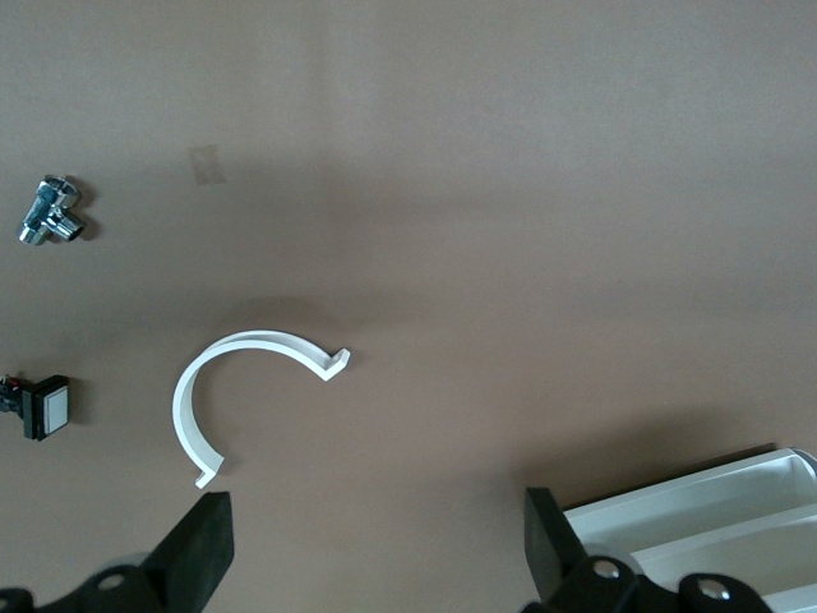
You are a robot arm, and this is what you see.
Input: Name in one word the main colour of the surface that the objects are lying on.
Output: Brown
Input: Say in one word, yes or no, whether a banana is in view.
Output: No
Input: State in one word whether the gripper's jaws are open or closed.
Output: Open
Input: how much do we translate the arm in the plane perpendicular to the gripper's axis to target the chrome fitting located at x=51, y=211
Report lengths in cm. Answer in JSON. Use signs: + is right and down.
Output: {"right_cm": -27.5, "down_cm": -12.2}
